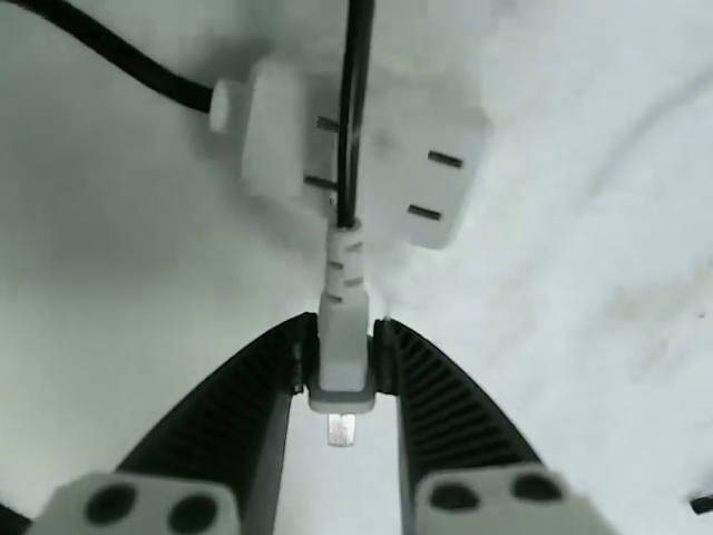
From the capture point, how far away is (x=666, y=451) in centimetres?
17.2

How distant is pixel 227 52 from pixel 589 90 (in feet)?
0.274

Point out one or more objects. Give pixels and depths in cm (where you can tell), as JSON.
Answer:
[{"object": "thick black cord", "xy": [100, 45]}, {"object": "white plug", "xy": [341, 373], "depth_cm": 11.8}, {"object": "white outlet block", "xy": [451, 184], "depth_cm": 11.0}]

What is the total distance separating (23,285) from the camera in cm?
14.7

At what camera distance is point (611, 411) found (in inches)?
6.46

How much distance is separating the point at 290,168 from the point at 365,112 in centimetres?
2.1

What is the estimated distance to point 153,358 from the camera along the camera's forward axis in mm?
159

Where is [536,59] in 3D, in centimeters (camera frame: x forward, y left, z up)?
(11.5, -4.2, 4.5)

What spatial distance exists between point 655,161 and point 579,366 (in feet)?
0.213

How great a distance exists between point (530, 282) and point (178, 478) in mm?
103

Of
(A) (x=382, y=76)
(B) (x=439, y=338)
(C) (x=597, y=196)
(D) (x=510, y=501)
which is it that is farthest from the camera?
(B) (x=439, y=338)

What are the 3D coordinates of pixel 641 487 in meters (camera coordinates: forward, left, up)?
(0.181, -0.104, -0.081)

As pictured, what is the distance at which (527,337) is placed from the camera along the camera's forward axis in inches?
5.95

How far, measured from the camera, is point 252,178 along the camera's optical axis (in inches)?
4.52

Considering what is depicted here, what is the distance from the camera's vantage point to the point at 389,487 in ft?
0.604

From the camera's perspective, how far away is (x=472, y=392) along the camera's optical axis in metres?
0.102

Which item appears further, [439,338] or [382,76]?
[439,338]

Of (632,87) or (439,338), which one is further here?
(439,338)
